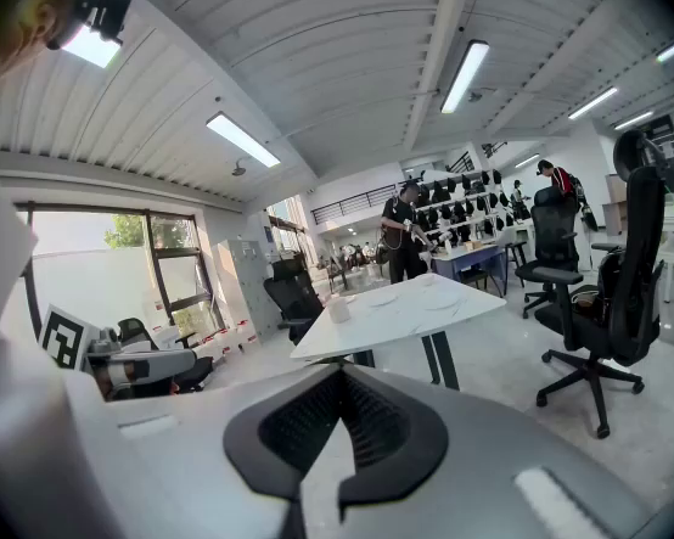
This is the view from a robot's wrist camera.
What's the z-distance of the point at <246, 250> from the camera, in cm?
320.4 cm
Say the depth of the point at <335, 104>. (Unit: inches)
74.6 in
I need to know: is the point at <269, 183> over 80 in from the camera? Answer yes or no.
yes
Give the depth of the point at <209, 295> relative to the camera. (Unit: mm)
2972 mm
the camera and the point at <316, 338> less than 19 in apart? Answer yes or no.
no
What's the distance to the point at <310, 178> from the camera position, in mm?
3634 mm
